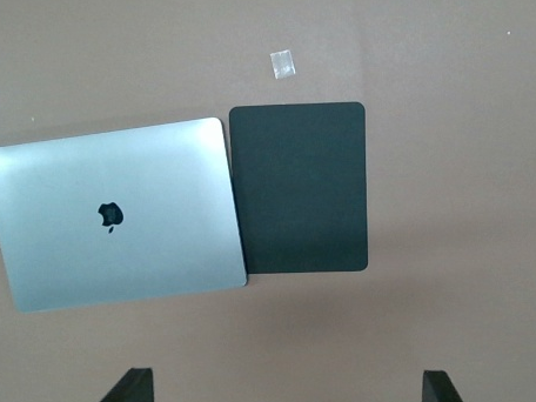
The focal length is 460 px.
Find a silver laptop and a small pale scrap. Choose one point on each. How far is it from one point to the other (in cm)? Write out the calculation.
Silver laptop: pixel (119, 215), depth ~ 55.6 cm
Small pale scrap: pixel (283, 67), depth ~ 53.5 cm
Difference across the image ~ 26.8 cm
Depth difference = 55.6 - 53.5 = 2.1 cm
Total distance = sqrt(difference across the image**2 + depth difference**2) = sqrt(26.8**2 + 2.1**2) = 26.9 cm
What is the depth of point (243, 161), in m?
0.55
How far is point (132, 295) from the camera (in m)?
0.57
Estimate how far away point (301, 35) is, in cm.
52.9
